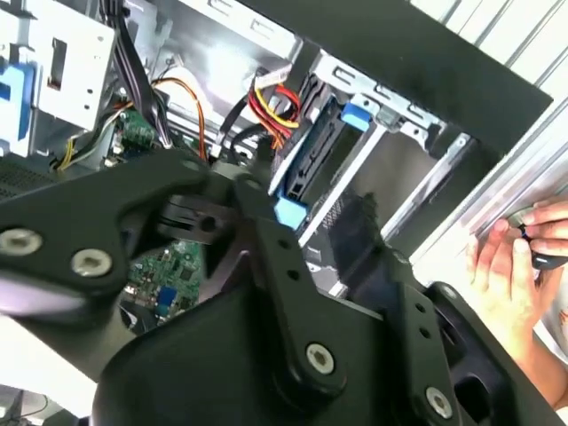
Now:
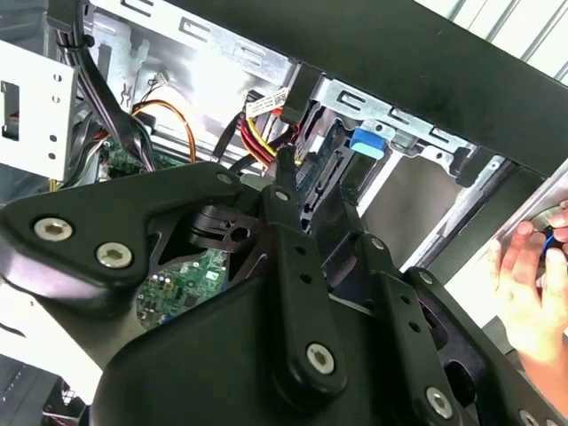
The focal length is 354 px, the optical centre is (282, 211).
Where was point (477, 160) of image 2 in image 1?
[447, 136]
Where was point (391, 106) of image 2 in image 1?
[376, 83]
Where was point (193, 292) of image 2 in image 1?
[189, 265]
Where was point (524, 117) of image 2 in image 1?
[486, 100]
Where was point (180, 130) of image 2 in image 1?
[191, 108]
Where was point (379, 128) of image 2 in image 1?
[366, 103]
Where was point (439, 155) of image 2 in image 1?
[416, 131]
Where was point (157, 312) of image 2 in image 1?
[154, 283]
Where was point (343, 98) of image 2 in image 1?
[337, 72]
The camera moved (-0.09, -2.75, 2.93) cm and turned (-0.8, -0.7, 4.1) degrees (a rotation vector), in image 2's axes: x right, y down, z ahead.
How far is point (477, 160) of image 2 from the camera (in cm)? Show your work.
In image 1: (447, 136)
Lens distortion: small
With the camera's turn undone = (447, 136) rotated by (0.8, 0.7, -4.1) degrees = (447, 118)
Shift in y = 118 - 160 = -42 px
Pixels from centre = 118 - 211 = -93 px
Depth = (focal length * move down - pixels from centre * move ahead) / shift = (354 * (-2.75) - (-93) * 2.93) / (-42) = (-973.5 - (-272.49)) / (-42) = -701.01 / (-42) = 16.7 cm
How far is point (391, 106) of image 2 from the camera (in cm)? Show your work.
In image 1: (376, 83)
Lens distortion: small
With the camera's turn undone = (376, 83) rotated by (0.8, 0.7, -4.1) degrees = (371, 70)
Shift in y = 70 - 106 = -36 px
Pixels from centre = 70 - 211 = -141 px
Depth = (focal length * move down - pixels from centre * move ahead) / shift = (354 * (-2.75) - (-141) * 2.93) / (-36) = (-973.5 - (-413.13)) / (-36) = -560.37 / (-36) = 15.6 cm
